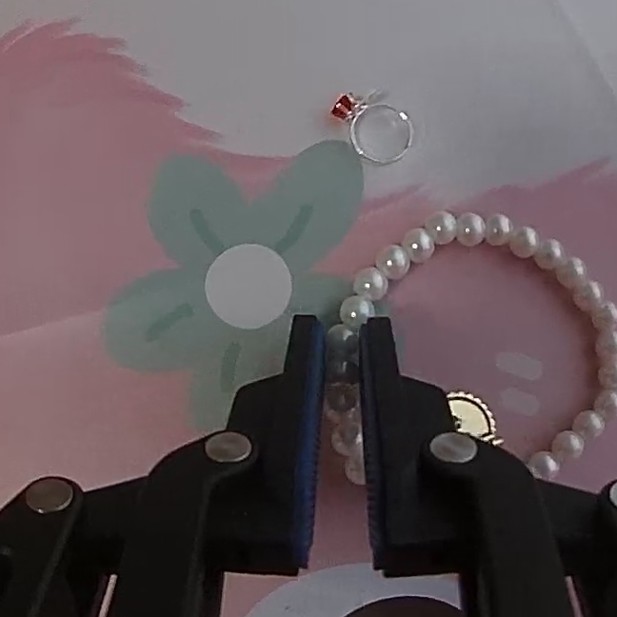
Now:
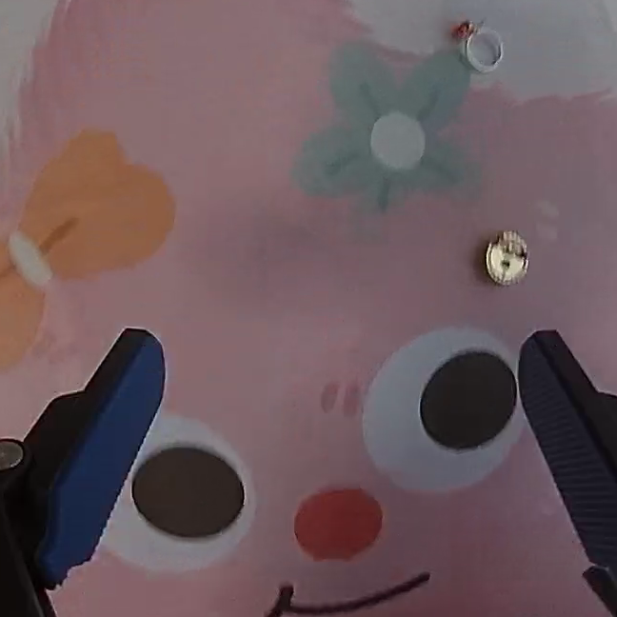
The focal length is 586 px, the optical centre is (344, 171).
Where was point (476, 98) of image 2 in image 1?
[380, 207]
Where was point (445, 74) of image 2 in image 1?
[322, 180]
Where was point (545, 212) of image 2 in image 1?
[516, 370]
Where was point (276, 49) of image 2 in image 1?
[87, 174]
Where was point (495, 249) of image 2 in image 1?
hidden
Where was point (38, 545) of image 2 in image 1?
on the gripper
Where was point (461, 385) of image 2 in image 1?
out of view
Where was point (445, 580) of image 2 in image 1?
out of view
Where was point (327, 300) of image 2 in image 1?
hidden
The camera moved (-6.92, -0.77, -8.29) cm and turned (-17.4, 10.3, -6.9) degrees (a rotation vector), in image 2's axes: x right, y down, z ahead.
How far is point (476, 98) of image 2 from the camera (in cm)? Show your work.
In image 1: (380, 207)
Lens distortion: small
With the camera's turn undone = (380, 207) rotated by (17.4, -10.3, 6.9) degrees = (280, 23)
Disparity in x = 280 − 476 = -196 px
Pixels from centre = 280 − 344 = -64 px
Depth = (focal length × move right − pixels from centre × move ahead) / disparity = (586 × (-6.92) − (-64) × (-8.29)) / (-196) = (-4055.12 − 530.56) / (-196) = -4585.68 / (-196) = 23.4 cm
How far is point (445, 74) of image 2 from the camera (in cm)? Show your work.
In image 1: (322, 180)
Lens distortion: small
With the camera's turn undone = (322, 180) rotated by (17.4, -10.3, 6.9) degrees = (221, -15)
Disparity in x = 221 − 445 = -224 px
Pixels from centre = 221 − 344 = -123 px
Depth = (focal length × move right − pixels from centre × move ahead) / disparity = (586 × (-6.92) − (-123) × (-8.29)) / (-224) = (-4055.12 − 1019.67) / (-224) = -5074.79 / (-224) = 22.7 cm
